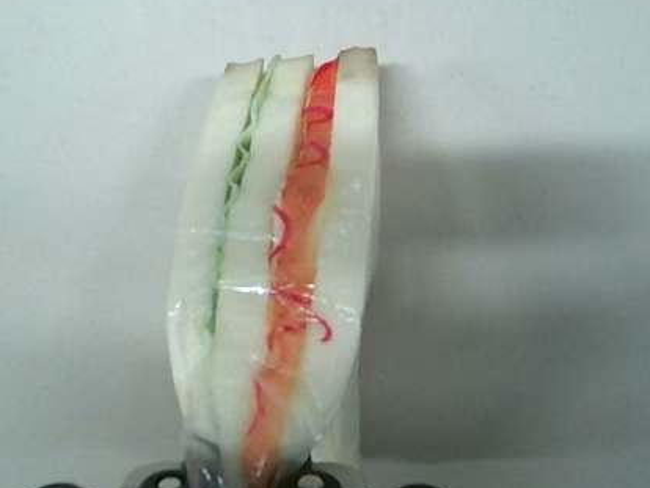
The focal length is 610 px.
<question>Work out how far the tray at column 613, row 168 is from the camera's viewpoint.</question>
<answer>approximately 20.4 cm</answer>
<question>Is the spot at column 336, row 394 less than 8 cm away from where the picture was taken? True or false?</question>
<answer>false</answer>
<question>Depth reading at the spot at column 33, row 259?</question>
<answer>approximately 22.9 cm</answer>
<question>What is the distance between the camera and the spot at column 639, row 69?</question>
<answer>approximately 19.5 cm</answer>
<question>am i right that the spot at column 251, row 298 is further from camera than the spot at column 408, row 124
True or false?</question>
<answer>false</answer>
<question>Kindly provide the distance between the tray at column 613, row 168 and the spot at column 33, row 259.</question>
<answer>approximately 21.1 cm</answer>
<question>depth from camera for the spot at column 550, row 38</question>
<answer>approximately 19.4 cm</answer>
